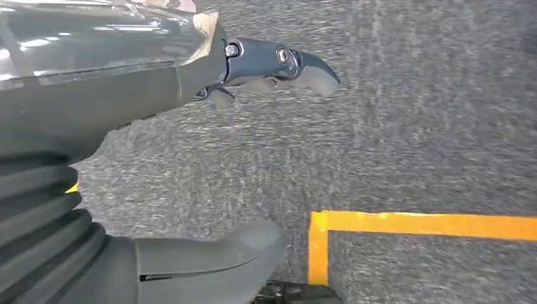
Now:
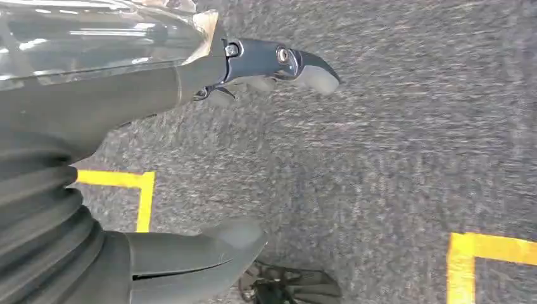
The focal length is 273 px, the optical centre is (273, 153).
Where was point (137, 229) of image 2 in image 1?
hidden
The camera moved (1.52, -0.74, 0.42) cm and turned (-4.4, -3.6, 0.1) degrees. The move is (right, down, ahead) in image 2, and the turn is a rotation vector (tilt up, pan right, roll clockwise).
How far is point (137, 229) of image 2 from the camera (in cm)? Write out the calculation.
Same point in image 1: hidden, so can't triangulate
Depth: about 61.0 cm
